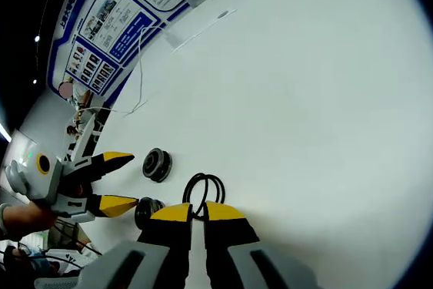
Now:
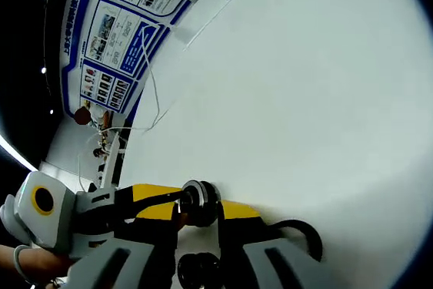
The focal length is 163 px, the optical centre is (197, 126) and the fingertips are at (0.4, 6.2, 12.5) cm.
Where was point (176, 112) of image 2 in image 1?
[157, 104]
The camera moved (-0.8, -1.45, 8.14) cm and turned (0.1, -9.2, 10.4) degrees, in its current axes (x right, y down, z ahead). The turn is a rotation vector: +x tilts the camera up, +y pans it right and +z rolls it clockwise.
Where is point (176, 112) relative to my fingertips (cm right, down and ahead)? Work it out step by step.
In image 1: (157, 104)
Lens distortion: small
With the camera's turn undone = (157, 104) rotated by (-0.1, 9.2, -10.4) degrees = (181, 110)
Shift in x = 181 - 176 = 5 px, too small to triangulate
Depth ~ 29.5 cm
Right of the camera = (x - centre x) * depth / focal length = (176 - 197) * 29.5 / 163 = -3.8 cm
Down from the camera = (y - centre y) * depth / focal length = (112 - 126) * 29.5 / 163 = -2.5 cm
Offset = (right, down, depth) - fingertips = (-3.8, -2.5, 29.5) - (0.4, 6.2, 12.5) = (-4.2, -8.7, 17.0) cm
Would the fingertips close on that exact spot? no
